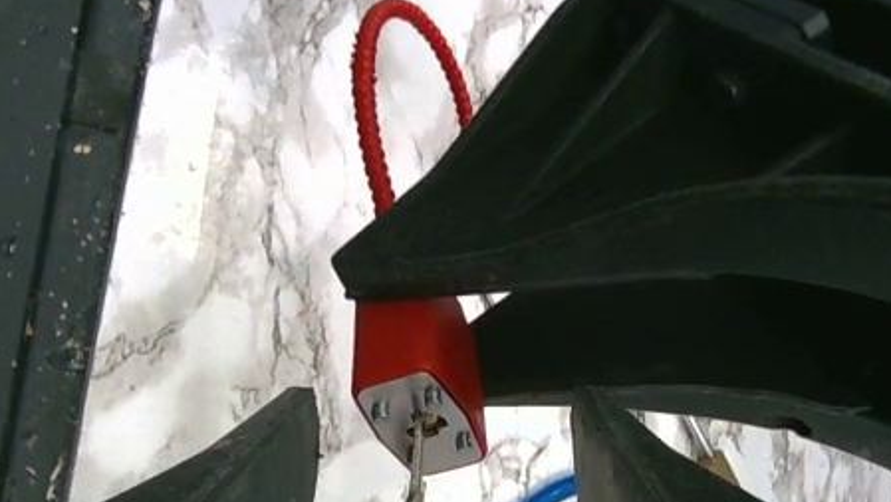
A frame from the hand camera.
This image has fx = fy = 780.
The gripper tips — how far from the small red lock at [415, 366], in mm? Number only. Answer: 16
